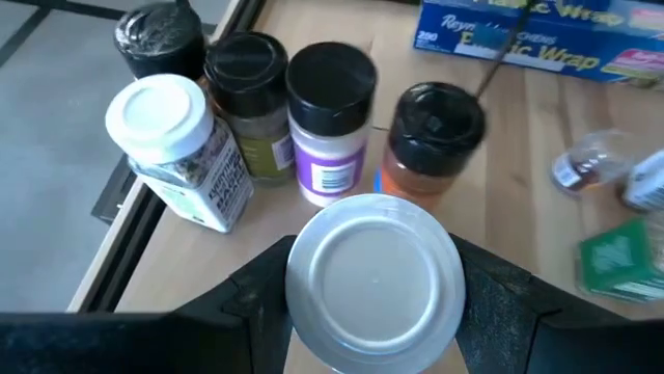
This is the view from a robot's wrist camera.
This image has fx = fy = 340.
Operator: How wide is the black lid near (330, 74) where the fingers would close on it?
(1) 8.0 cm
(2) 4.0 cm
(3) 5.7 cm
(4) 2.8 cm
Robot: (2) 4.0 cm
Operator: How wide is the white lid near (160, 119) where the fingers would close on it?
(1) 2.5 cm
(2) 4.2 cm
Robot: (2) 4.2 cm
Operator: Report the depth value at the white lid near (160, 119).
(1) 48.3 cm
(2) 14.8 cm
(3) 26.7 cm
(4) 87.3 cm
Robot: (2) 14.8 cm
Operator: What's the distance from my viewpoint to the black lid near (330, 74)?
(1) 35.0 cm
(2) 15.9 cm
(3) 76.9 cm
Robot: (2) 15.9 cm
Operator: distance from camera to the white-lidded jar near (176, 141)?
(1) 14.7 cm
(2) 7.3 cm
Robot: (1) 14.7 cm
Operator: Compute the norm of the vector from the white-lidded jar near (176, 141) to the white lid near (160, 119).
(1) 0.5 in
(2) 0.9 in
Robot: (1) 0.5 in
